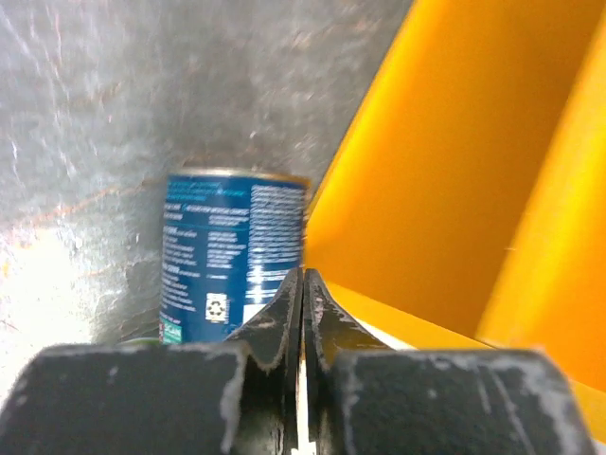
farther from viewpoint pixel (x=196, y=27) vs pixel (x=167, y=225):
Pixel (x=196, y=27)
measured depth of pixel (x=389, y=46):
31.7 cm
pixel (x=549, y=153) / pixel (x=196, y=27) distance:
37.6 cm
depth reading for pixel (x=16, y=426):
3.1 cm
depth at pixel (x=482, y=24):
33.9 cm
